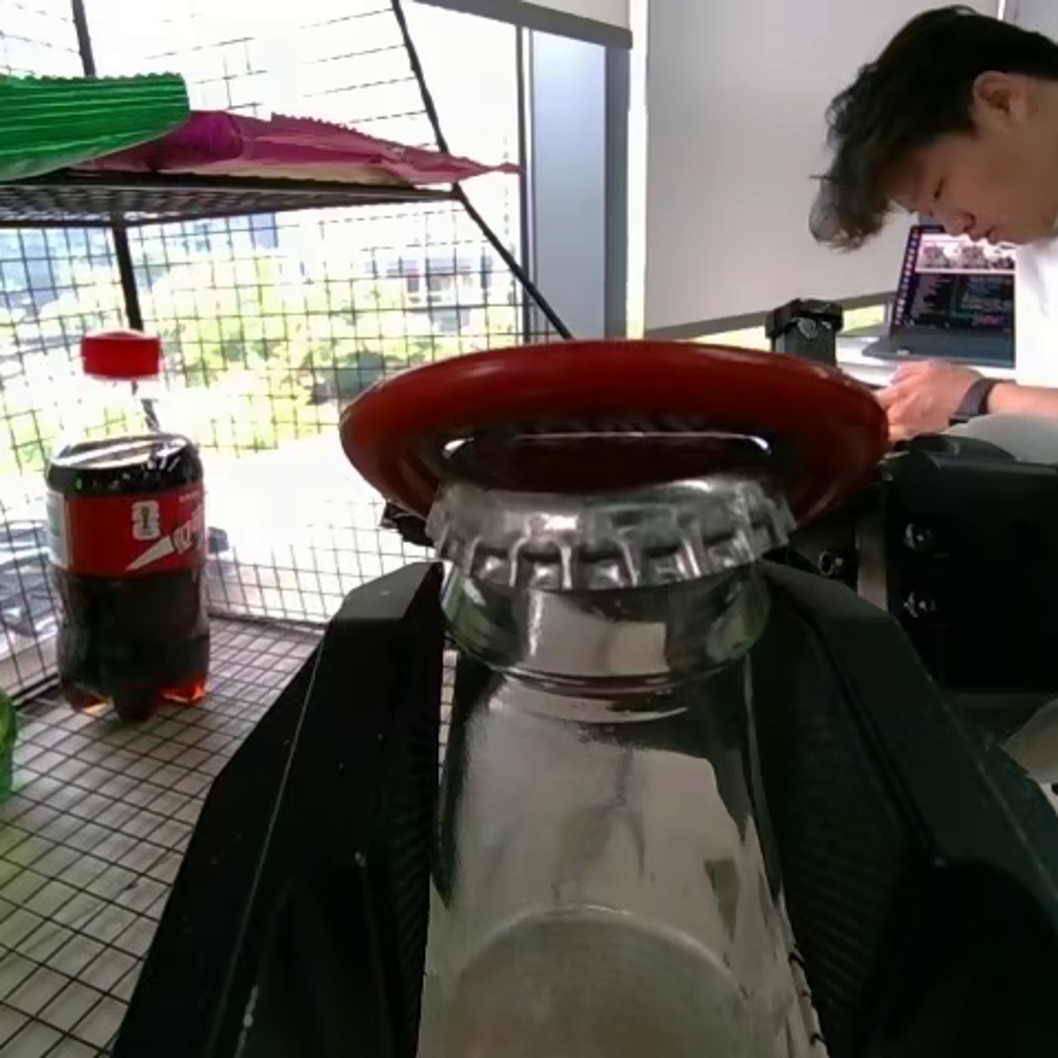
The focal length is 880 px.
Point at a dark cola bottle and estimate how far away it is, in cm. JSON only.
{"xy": [124, 479], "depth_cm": 33.8}
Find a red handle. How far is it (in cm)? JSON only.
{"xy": [814, 417], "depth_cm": 7.1}
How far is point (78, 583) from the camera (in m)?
0.348
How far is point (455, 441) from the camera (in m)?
0.076
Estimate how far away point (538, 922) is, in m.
0.090
